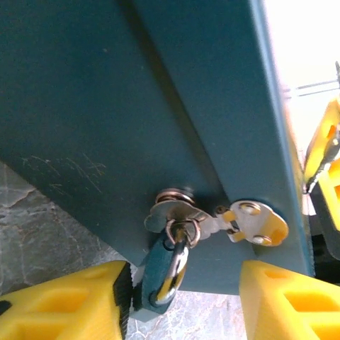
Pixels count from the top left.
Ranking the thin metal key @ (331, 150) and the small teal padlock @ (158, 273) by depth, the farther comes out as the thin metal key.
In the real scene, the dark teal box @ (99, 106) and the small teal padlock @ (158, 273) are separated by fifty millimetres, point to point.
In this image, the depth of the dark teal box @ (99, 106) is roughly fifty-seven millimetres.
